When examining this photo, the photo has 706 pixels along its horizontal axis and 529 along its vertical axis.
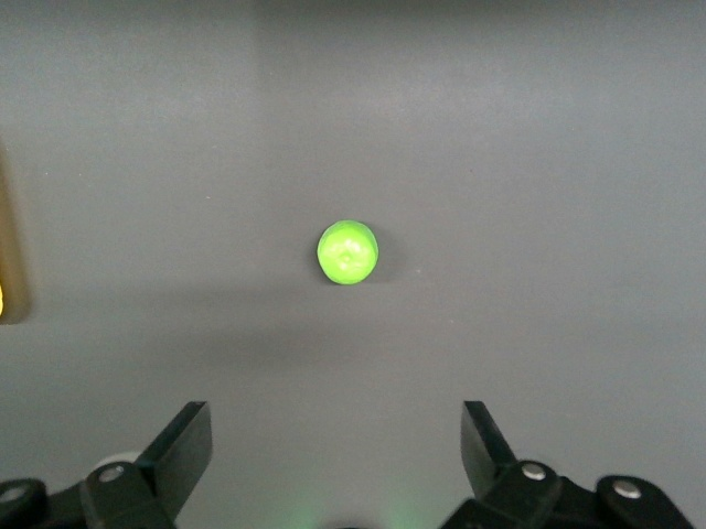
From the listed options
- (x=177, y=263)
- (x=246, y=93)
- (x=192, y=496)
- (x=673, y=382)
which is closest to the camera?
(x=246, y=93)

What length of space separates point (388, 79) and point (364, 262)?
0.226m

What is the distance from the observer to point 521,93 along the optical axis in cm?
52.4

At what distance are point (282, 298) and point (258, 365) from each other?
10.8 cm

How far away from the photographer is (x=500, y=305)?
0.589 meters

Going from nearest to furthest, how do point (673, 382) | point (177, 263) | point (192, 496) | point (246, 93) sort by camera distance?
point (246, 93), point (177, 263), point (673, 382), point (192, 496)

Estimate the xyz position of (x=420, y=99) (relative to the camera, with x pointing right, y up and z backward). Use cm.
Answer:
(8.0, 20.6, -52.6)

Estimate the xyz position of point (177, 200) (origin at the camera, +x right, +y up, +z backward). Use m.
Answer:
(-0.233, 0.086, -0.555)

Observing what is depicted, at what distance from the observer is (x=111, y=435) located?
0.637m

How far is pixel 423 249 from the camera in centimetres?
57.0

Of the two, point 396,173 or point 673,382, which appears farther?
point 673,382

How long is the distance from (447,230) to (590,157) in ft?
0.668

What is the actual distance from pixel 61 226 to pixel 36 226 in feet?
0.107

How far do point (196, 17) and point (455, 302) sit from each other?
19.03 inches

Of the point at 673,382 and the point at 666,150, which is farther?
the point at 673,382

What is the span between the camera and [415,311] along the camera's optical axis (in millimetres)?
591

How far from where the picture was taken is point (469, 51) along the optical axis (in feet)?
1.682

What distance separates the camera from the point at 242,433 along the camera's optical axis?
636 millimetres

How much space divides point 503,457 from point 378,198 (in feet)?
1.513

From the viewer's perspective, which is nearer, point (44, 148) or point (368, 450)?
point (44, 148)

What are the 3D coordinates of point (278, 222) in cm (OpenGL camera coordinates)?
(-10.1, 5.8, -56.1)

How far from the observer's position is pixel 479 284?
22.89 inches

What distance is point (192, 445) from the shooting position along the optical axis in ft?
0.445
